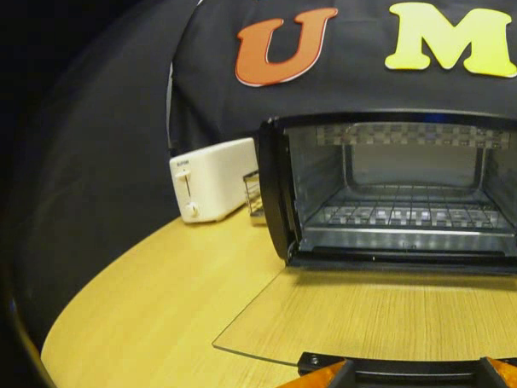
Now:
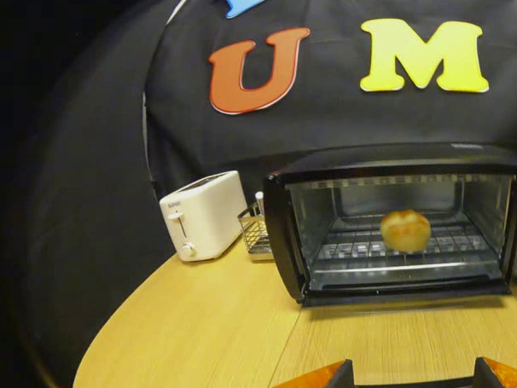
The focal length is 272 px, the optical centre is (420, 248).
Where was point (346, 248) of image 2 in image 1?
[349, 213]
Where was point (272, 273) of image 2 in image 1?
[267, 234]
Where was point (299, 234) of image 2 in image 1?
[294, 185]
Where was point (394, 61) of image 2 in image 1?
[421, 42]
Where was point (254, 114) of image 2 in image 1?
[277, 87]
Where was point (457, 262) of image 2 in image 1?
[470, 233]
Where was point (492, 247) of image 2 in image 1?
[511, 223]
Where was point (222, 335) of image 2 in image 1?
[201, 294]
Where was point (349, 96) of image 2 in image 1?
[373, 73]
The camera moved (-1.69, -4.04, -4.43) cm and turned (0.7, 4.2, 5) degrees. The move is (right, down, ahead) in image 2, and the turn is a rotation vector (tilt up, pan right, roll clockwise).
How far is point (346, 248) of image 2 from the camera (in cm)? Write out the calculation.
Match in image 1: (349, 213)
Lens distortion: too large to triangulate
Estimated depth ≈ 39.7 cm
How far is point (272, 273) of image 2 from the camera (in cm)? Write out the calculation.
Match in image 1: (267, 234)
Lens distortion: too large to triangulate
Estimated depth ≈ 41.1 cm
